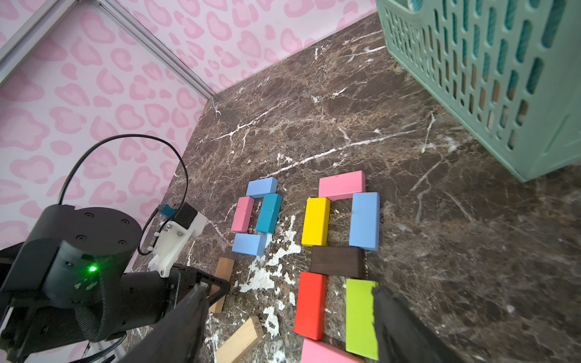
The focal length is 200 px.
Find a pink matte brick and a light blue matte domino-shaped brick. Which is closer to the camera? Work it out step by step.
Pink matte brick: at (337, 187), depth ≈ 27.2 cm
Light blue matte domino-shaped brick: at (364, 235), depth ≈ 22.8 cm
Depths: 22.8 < 27.2
Closer: light blue matte domino-shaped brick
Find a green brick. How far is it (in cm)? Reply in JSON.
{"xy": [362, 341], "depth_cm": 19.1}
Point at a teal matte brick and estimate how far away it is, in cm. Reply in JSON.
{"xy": [273, 199], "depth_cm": 33.4}
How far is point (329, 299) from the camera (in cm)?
23.7
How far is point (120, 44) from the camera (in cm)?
60.1
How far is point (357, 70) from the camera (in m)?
0.361
